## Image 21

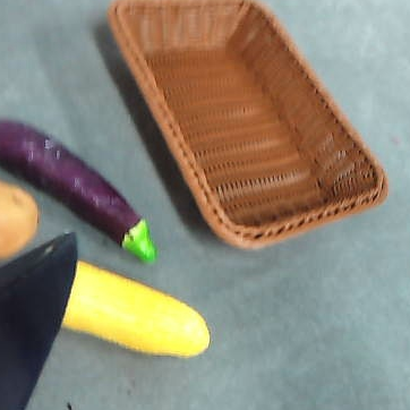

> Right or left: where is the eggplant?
Left
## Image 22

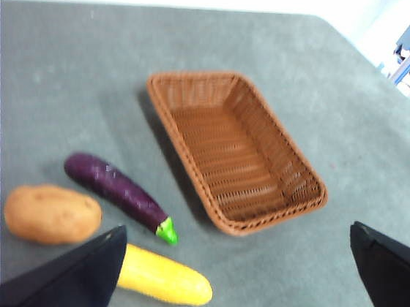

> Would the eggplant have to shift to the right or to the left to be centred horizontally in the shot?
Right
